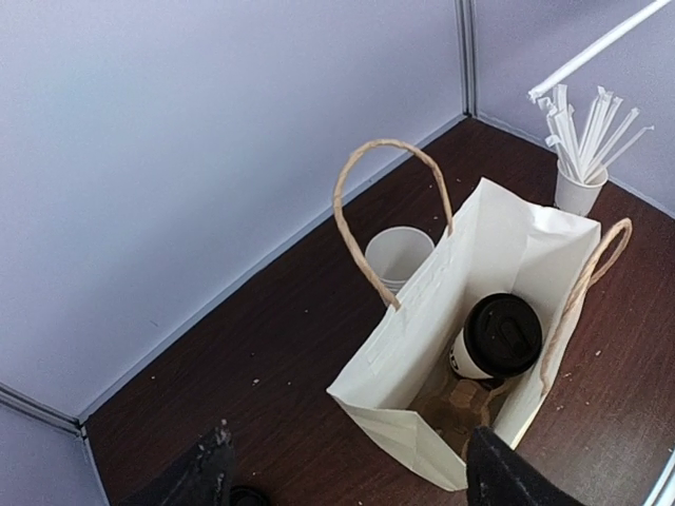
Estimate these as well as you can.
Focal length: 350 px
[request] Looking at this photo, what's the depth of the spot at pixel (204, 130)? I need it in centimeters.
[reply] about 46.9 centimeters
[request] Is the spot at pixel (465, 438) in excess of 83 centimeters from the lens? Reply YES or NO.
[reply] NO
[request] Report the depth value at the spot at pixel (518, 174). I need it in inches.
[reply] about 25.4 inches
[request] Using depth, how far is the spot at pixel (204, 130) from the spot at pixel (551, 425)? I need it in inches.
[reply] about 24.8 inches
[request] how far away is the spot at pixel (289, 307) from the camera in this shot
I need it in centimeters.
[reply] about 57.9 centimeters
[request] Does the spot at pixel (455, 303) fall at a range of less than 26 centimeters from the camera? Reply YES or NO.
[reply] NO
